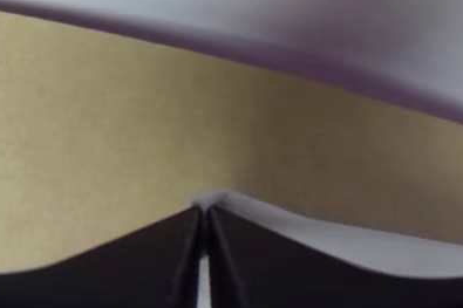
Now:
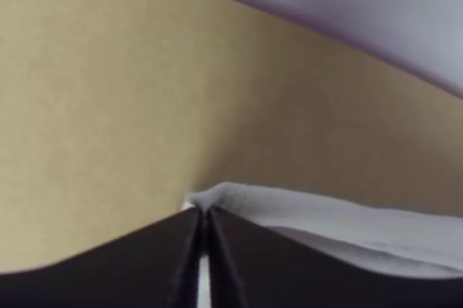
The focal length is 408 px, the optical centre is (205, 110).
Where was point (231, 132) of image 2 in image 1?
hidden
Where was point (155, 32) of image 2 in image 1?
[202, 149]
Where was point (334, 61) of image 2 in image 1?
[450, 148]
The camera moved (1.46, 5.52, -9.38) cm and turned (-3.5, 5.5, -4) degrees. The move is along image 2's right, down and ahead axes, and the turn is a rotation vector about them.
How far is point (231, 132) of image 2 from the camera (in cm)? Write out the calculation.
Match in image 1: hidden, so can't triangulate
Estimated depth ≈ 25.5 cm
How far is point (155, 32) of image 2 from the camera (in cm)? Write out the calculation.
Match in image 1: (202, 149)
Lens distortion: small
Corrected for the turn = (202, 149) rotated by (3.5, -5.5, 4) degrees = (161, 122)
Disparity in y = 122 - 32 = 90 px
Pixels from centre = 122 - 110 = 12 px
Depth = (focal length * move down - pixels from centre * move ahead) / disparity = (408 * 5.52 - 12 * (-9.38)) / 90 = (2252.16 - (-112.56)) / 90 = 2364.72 / 90 = 26.3 cm
